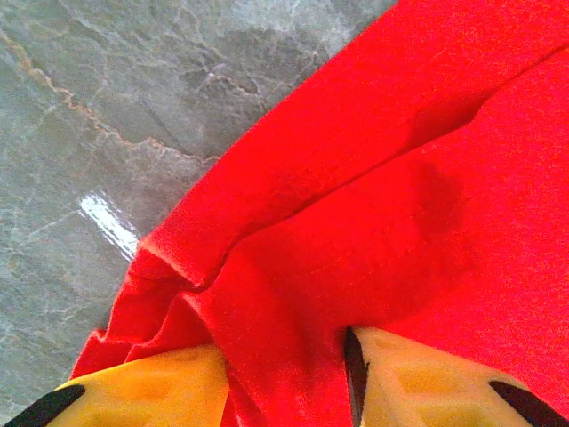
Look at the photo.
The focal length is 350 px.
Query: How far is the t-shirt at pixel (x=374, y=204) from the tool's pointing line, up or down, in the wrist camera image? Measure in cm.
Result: up by 4.1
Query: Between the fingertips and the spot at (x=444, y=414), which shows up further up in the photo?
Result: the fingertips
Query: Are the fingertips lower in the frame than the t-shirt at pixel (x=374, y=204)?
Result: yes
